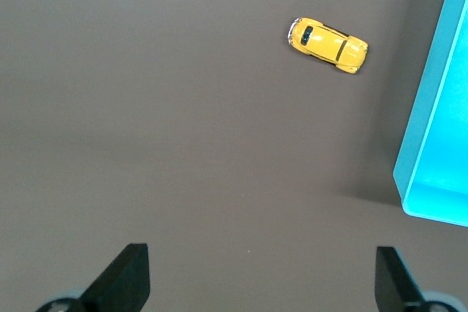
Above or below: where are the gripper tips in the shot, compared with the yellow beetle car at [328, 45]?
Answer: Below
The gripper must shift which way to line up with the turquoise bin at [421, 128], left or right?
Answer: Right
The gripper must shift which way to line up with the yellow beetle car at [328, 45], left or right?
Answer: Right
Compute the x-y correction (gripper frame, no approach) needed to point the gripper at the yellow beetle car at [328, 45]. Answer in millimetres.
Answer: 64 millimetres right, then 110 millimetres up
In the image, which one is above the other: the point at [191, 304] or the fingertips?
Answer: The fingertips
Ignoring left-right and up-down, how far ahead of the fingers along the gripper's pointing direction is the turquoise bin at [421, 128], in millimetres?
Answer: 276 millimetres
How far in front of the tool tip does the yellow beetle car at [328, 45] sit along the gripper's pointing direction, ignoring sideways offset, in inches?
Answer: 14.4 inches
